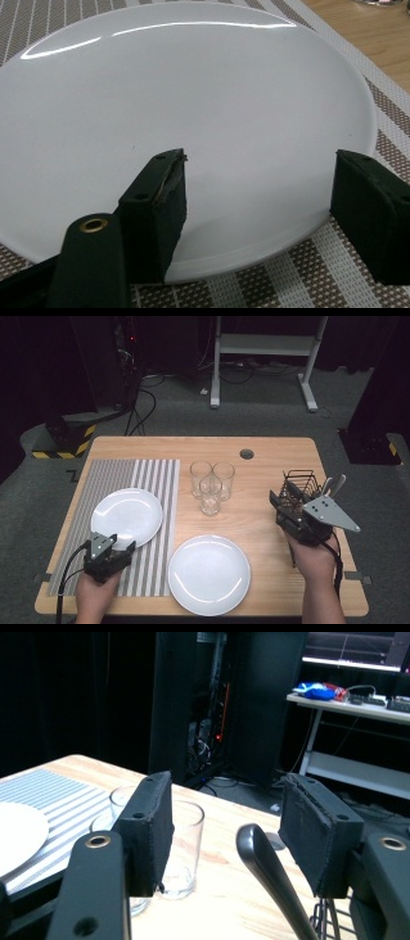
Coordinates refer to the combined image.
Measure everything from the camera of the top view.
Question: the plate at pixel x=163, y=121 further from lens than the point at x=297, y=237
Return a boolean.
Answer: True

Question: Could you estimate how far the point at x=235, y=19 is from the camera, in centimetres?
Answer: 20.9 centimetres.

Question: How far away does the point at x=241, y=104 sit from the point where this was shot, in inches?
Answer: 6.5 inches.

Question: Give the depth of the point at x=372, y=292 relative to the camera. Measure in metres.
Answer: 0.101 metres.

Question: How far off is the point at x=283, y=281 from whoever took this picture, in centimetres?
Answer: 10.7 centimetres.

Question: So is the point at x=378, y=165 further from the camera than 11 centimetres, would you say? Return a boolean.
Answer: False

